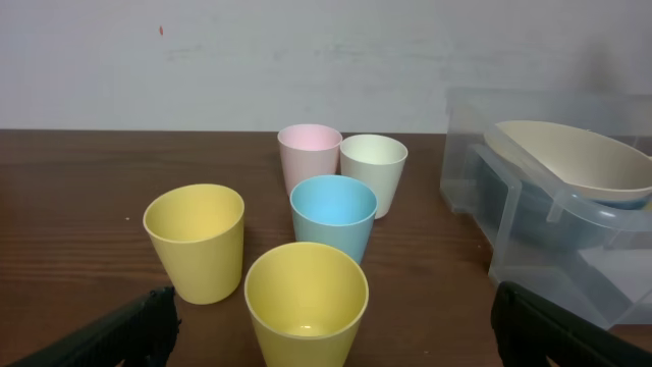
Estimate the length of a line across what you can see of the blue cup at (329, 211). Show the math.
True size ≈ 7.4 cm
Endpoints: (291, 199), (372, 226)
Apparent size = sqrt((372 - 291)^2 + (226 - 199)^2) = 85 px
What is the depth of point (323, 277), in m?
0.243
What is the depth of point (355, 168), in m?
0.351
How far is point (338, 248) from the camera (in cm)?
27.4
